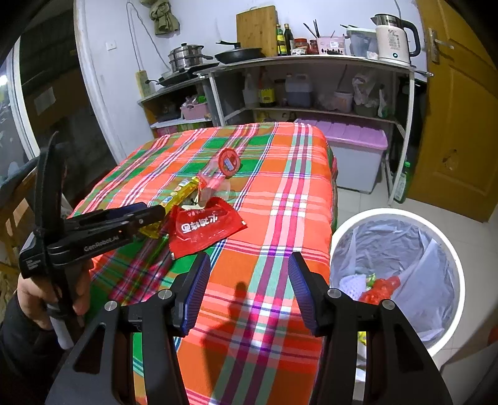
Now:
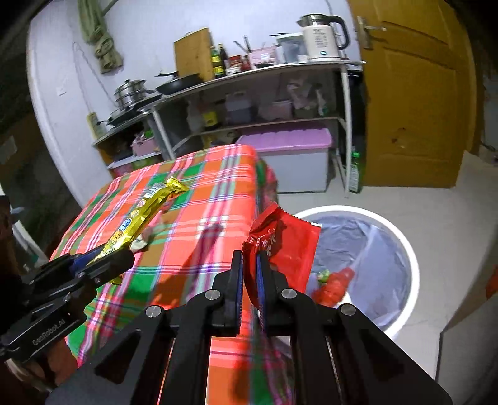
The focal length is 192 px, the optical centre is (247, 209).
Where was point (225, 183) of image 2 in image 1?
[300, 160]
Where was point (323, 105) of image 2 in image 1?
[383, 107]
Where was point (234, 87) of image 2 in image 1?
[298, 69]
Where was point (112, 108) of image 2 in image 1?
[164, 69]
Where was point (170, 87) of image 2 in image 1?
[230, 56]
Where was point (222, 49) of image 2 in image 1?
[287, 29]
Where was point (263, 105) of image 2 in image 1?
[324, 93]
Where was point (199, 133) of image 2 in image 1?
[253, 108]
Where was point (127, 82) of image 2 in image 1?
[183, 45]
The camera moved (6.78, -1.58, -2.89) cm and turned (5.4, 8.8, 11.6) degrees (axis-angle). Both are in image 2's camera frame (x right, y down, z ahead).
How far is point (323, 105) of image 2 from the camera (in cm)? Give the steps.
Match in image 1: (383, 107)
Lens distortion: too large to triangulate
Depth by eye ≈ 92.9 cm
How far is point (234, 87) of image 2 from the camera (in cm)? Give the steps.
Match in image 1: (298, 69)
Lens distortion: too large to triangulate
Depth by eye ≈ 106.1 cm
